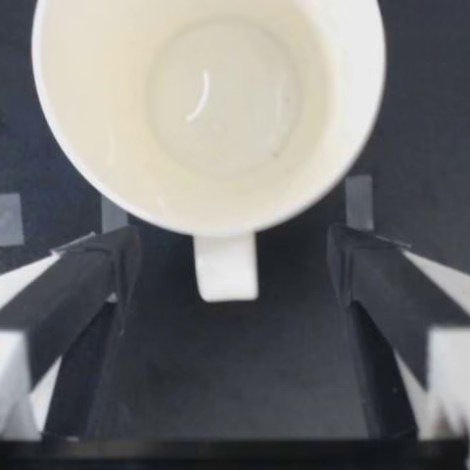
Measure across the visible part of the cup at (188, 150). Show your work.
Real size ≈ 6.8 cm
Edge pixels: (65, 150), (359, 150)
Apparent size = 359 - 65 = 294 px
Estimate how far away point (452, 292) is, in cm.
8.1
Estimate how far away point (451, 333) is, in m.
0.067
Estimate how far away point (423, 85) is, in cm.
22.1
